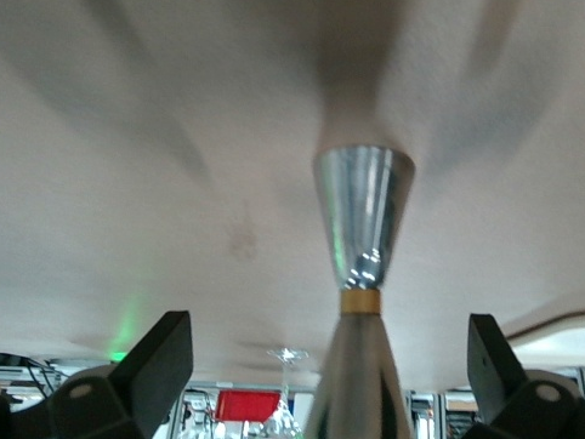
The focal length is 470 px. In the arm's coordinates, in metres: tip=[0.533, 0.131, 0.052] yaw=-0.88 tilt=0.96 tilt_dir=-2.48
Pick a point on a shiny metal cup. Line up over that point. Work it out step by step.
Shiny metal cup: at (362, 181)
Going straight down, the gripper lands at: (333, 266)
Offset right in the image ≈ 0.011 m
Offset up in the image ≈ 0.022 m
Image right, in the arm's axes = (cos(yaw), sin(yaw)) = (cos(-0.88), sin(-0.88)) = (0.637, -0.771)
Image up, in the arm's axes = (-sin(yaw), cos(yaw)) = (0.771, 0.637)
Move = offset right · image right + offset up · image up = 0.011 · (0.637, -0.771) + 0.022 · (0.771, 0.637) = (0.024, 0.006) m
New position = tip + move = (0.533, 0.131) + (0.024, 0.006) = (0.557, 0.137) m
Length of the move = √(0.024² + 0.006²) = 0.025 m
Lined up to begin with (within 0.02 m)? 0.025 ≥ 0.02, so no
